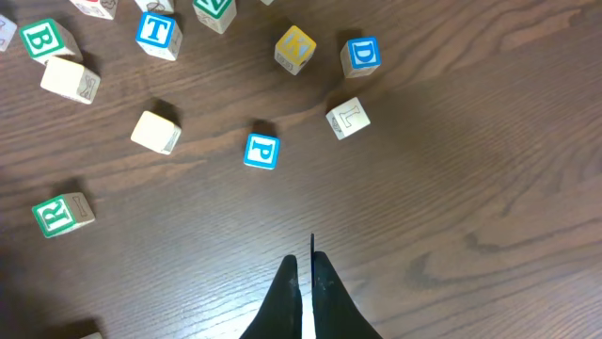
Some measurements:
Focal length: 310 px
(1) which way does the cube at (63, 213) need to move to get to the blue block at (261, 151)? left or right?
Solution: right
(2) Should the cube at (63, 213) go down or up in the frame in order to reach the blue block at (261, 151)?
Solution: up
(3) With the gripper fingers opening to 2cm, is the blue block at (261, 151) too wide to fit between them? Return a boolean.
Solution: true
